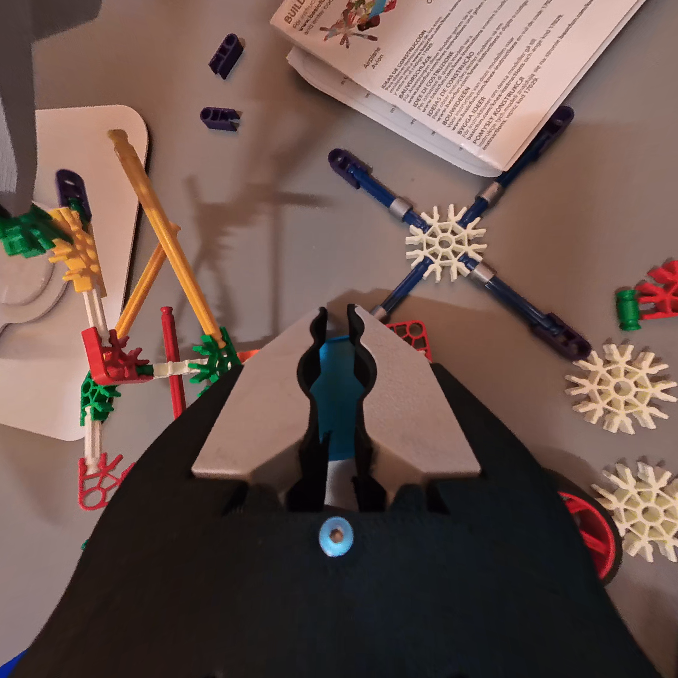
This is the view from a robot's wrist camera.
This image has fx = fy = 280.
the depth at the surface at (348, 197)? In inches, please. Answer: approx. 6.3in
Depth of the table @ (293, 227) from the viewer? In inches, please. Answer: approx. 6.5in
Report the depth value at the surface at (61, 141). In inches, please. Answer: approx. 8.0in
I need the actual distance from the table @ (293, 227) to the surface at (484, 57), not the on-screen one. In inches, please. Answer: approx. 4.6in
The surface at (661, 625) and the surface at (80, 517): which is further from the camera? Answer: the surface at (80, 517)
